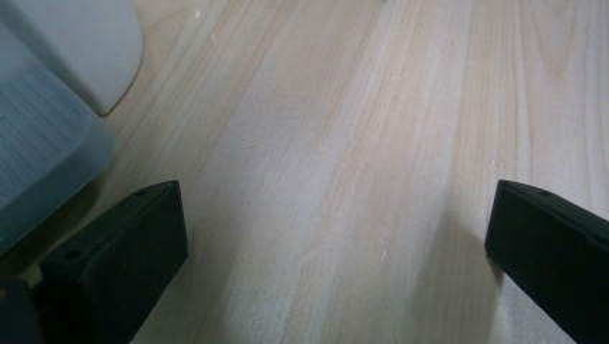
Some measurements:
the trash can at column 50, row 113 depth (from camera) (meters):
0.079
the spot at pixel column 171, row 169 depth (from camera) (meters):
0.108
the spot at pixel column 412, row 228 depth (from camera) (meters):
0.098
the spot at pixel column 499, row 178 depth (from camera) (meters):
0.106
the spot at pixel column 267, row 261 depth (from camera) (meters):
0.094
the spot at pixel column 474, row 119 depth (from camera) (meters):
0.118
